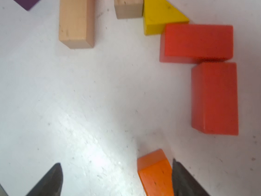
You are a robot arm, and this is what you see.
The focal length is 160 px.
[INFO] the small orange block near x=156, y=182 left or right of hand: right
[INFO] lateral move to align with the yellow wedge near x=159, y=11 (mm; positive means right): 37
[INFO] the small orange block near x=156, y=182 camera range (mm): 137
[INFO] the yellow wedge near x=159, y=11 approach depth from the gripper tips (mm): 100
